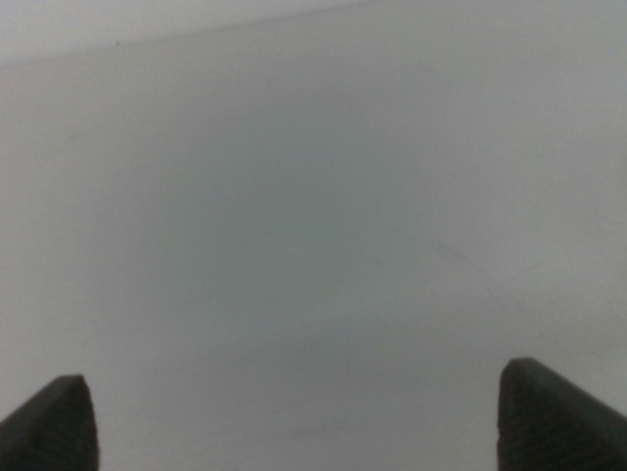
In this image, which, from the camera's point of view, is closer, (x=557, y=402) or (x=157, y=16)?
(x=557, y=402)

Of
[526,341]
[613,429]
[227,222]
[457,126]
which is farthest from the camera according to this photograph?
[457,126]

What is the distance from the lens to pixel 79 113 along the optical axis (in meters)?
0.486

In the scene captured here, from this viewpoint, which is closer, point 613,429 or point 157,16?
point 613,429

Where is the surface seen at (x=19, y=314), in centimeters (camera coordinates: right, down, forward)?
(-14.6, 3.9, 32.5)

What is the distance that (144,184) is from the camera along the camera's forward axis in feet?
1.323

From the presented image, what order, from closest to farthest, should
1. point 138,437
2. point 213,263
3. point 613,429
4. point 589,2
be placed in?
1. point 613,429
2. point 138,437
3. point 213,263
4. point 589,2

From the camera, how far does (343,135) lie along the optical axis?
0.425 metres

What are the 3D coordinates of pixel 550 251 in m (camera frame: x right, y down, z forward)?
(0.115, 0.008, 0.329)

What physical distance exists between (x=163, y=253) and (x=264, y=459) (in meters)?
0.140

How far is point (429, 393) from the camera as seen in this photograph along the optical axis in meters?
0.268

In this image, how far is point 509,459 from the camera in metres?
0.115

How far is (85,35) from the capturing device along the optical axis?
0.564 meters

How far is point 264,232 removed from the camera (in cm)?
35.6

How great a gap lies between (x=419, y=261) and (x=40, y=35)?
40.6 centimetres

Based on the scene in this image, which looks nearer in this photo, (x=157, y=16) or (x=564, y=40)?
(x=564, y=40)

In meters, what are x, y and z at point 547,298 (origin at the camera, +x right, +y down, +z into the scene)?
(0.105, 0.029, 0.304)

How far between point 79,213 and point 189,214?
0.068m

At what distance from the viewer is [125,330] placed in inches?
12.17

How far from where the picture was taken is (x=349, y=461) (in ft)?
0.812

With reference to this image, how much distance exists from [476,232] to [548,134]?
103mm

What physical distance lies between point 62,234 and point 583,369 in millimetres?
276
